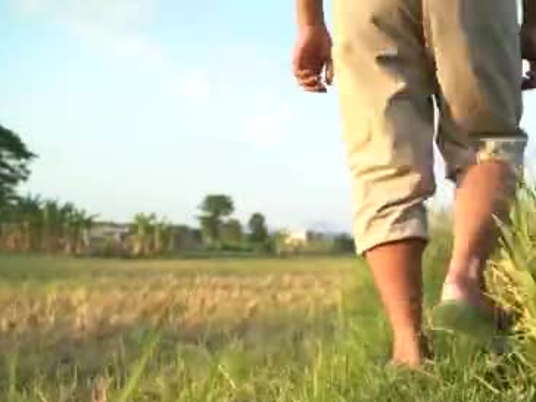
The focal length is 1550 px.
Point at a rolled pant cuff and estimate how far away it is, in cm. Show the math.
Pixel: (389, 236)
Edge pixels: (355, 243), (426, 227)
Span in the image = √((426 − 355)² + (243 − 227)²) = 73 px
Physical span ≈ 18.0 cm
Depth = focal length × physical span / span in the image = 1550 × 18.0 / 73 = 382.2 cm
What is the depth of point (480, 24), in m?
3.831
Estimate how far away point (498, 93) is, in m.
3.880
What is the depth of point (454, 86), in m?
3.849
